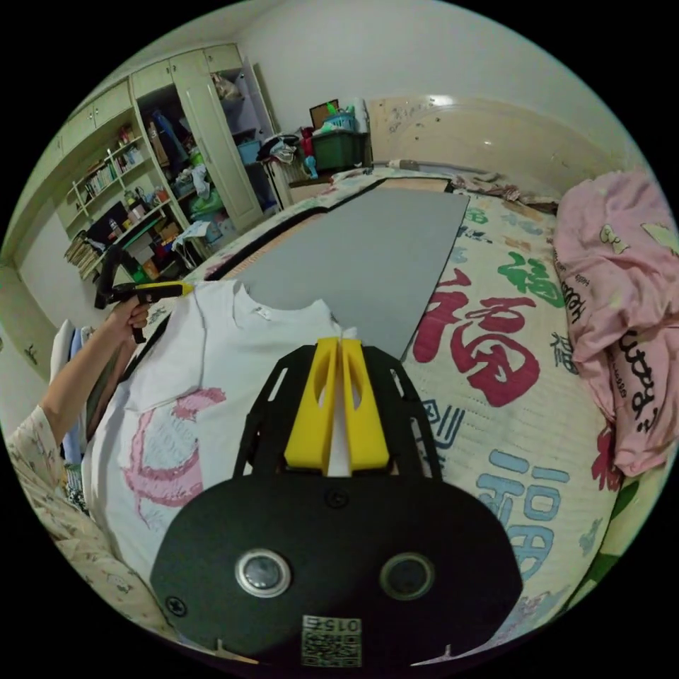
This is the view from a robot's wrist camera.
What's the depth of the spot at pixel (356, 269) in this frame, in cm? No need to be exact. 56 centimetres
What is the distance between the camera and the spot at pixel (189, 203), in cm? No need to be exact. 223 centimetres
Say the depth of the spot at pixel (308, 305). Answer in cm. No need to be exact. 50 centimetres
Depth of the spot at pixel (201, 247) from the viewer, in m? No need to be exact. 2.80 metres
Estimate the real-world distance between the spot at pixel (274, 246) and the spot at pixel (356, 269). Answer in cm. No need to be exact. 49 centimetres
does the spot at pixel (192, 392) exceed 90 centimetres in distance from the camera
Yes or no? No
